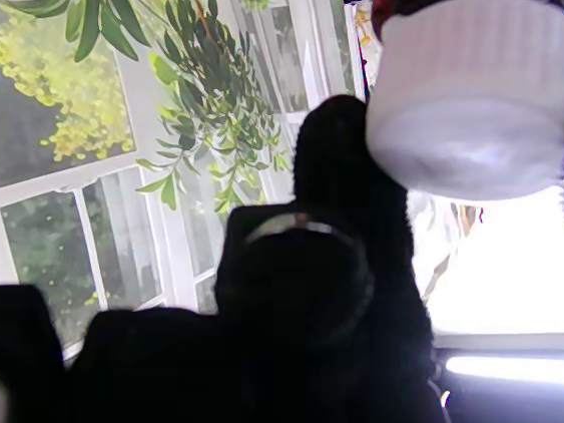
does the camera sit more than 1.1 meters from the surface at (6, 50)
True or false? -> false
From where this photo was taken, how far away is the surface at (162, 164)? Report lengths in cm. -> approx. 69.7 centimeters
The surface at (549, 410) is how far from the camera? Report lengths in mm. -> approx. 3391 millimeters
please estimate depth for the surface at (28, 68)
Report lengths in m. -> approx. 0.515 meters
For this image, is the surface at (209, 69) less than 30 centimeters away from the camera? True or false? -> false
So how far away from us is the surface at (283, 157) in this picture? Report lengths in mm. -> approx. 1020 millimeters
